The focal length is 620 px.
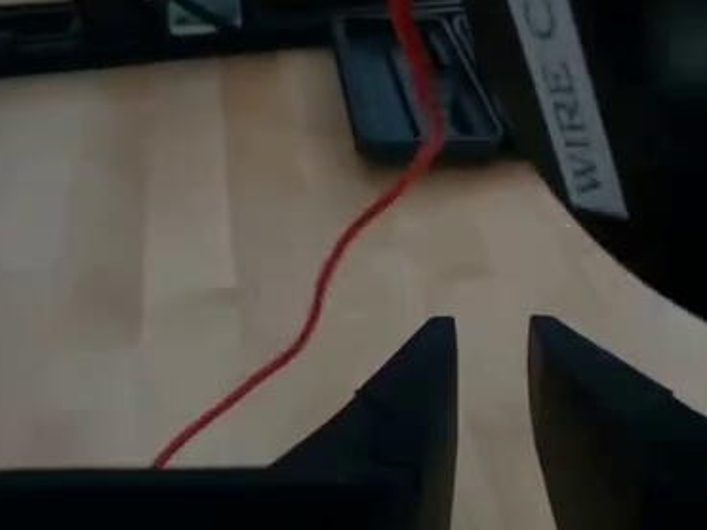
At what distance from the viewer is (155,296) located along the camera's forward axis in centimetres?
30.9

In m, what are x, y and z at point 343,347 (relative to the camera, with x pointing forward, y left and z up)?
(0.284, 0.003, -0.037)

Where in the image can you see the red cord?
[319, 283]

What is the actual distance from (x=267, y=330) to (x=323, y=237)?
0.063 metres

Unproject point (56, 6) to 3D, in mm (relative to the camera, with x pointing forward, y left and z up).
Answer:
(473, 215, 189)

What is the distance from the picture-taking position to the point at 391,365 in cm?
8.5

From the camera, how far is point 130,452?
25.7 centimetres

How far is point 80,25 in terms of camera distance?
446mm

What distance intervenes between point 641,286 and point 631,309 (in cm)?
1.7

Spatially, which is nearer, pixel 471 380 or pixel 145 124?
pixel 471 380

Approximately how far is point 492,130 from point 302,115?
0.127 metres

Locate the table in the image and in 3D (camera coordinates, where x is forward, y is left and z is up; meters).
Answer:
(50, 214), at (0.352, 0.160, 0.027)

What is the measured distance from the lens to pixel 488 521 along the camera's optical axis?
22.8cm

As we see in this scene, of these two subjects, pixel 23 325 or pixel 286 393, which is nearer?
pixel 286 393

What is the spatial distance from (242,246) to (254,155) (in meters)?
0.076

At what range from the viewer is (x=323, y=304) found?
301mm

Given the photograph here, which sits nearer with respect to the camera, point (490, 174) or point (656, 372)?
point (656, 372)

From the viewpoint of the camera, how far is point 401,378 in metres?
0.079

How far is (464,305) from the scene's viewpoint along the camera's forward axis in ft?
0.973
